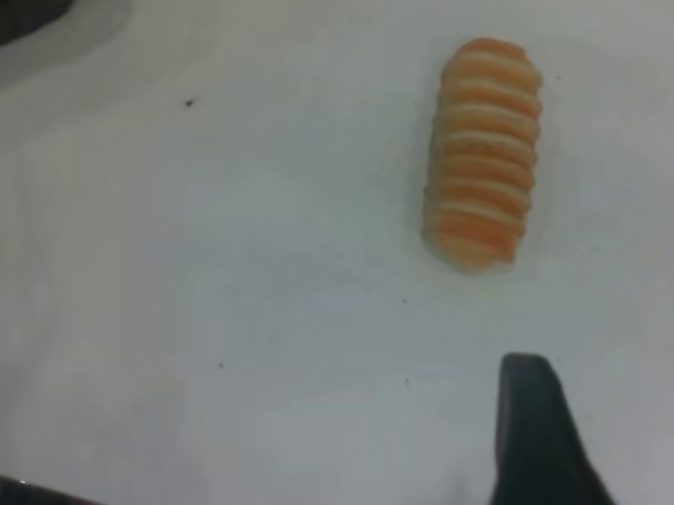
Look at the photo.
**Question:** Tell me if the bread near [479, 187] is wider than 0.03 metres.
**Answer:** Yes.

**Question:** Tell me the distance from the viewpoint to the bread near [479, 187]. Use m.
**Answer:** 0.405 metres.

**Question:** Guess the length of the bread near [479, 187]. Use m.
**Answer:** 0.146 metres.

